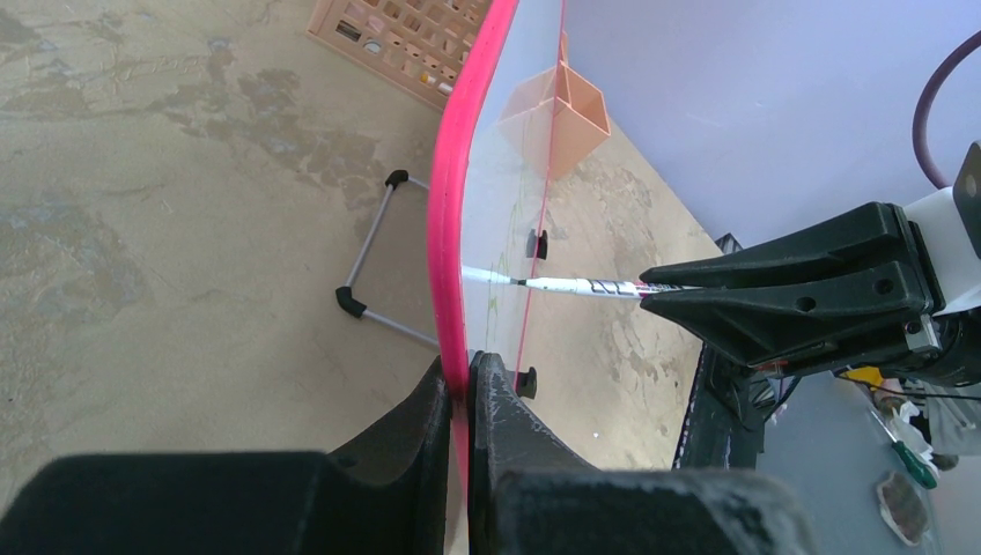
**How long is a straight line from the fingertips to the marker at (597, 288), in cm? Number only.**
15.4

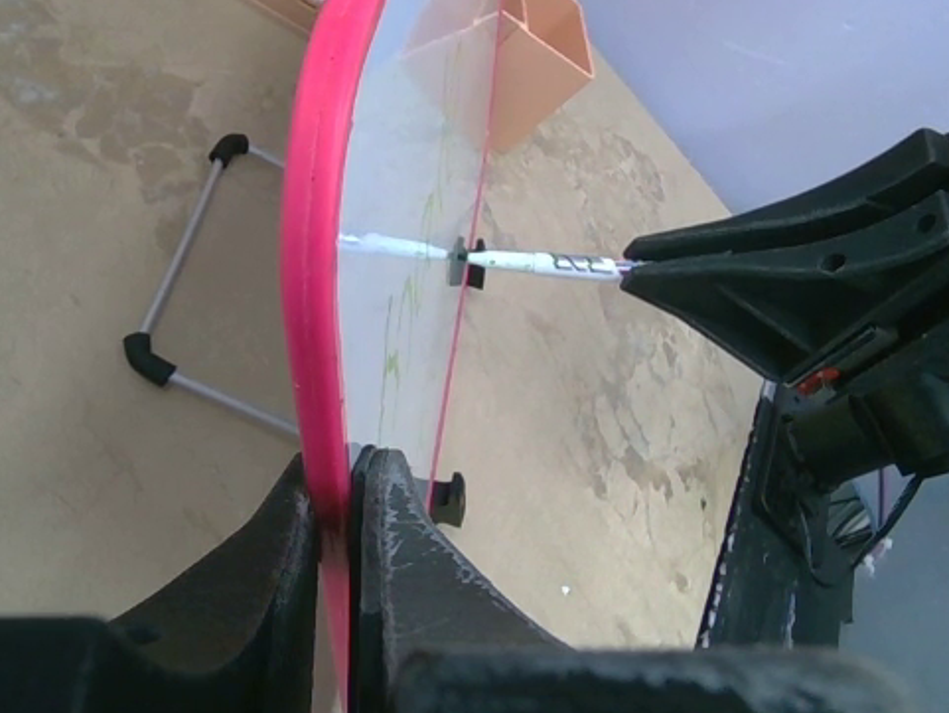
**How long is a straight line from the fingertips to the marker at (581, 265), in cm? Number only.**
24.8

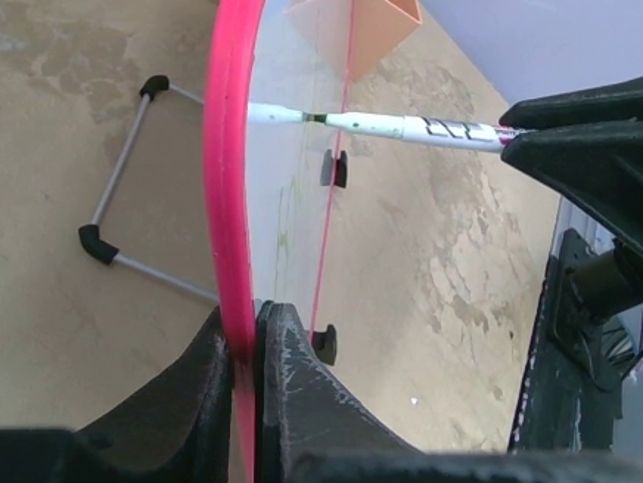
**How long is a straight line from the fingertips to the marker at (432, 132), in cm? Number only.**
12.3

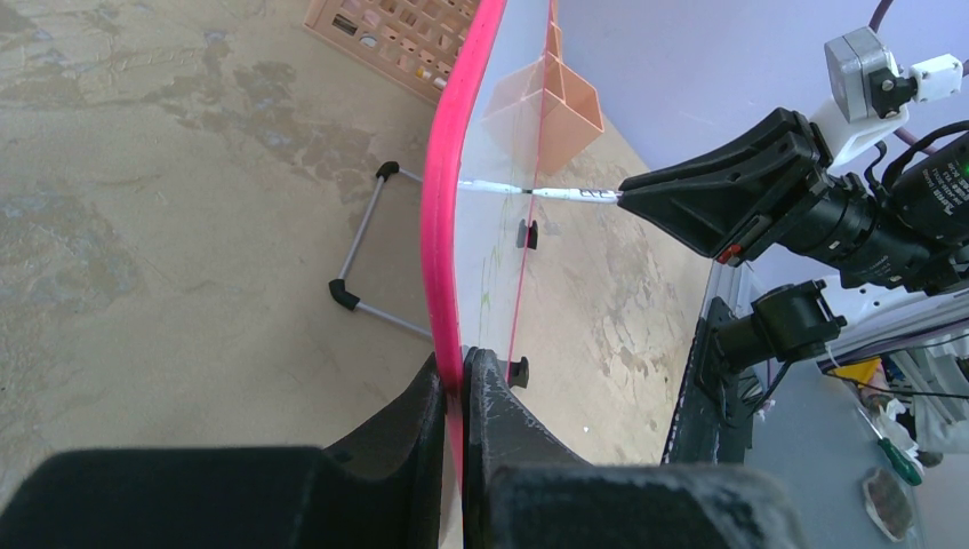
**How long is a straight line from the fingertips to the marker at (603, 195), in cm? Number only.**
27.0

